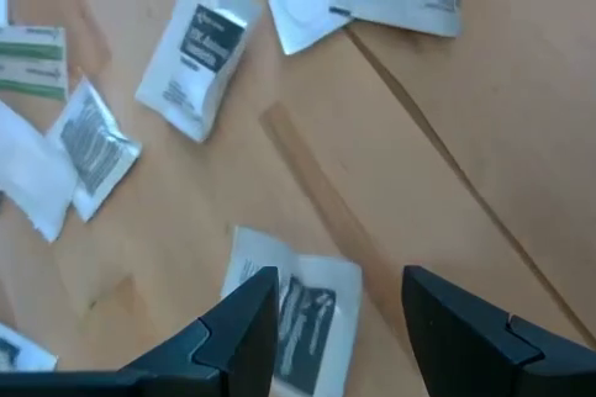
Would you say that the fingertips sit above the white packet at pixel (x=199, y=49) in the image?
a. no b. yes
a

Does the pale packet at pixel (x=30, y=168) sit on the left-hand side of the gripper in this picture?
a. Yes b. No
a

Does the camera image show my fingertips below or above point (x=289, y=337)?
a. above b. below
a

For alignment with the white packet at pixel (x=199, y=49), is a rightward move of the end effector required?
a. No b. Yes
a

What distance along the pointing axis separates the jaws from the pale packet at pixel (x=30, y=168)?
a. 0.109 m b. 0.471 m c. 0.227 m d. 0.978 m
a

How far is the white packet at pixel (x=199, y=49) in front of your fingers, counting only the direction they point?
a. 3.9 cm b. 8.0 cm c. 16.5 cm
b

